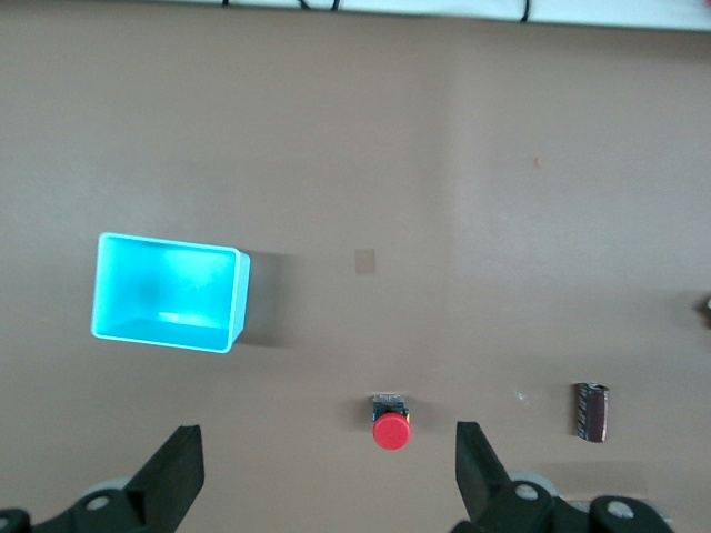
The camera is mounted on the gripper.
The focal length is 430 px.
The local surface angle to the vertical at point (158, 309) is 86 deg.
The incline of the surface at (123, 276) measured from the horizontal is 82 deg.
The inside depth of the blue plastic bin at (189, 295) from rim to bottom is 0.068 m.
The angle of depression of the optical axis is 88 deg.
